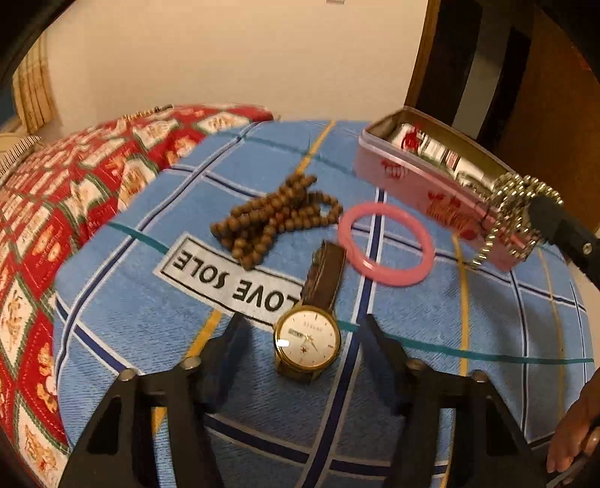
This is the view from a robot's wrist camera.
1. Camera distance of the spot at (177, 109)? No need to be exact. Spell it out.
three hundred forty-eight millimetres
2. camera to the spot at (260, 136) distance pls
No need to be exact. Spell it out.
two hundred twenty-one millimetres
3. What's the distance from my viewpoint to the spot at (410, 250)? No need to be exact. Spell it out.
one hundred sixty-two millimetres
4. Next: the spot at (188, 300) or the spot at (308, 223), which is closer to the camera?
the spot at (188, 300)
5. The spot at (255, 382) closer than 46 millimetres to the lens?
no
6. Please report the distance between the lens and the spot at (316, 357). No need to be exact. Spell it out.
one hundred two millimetres
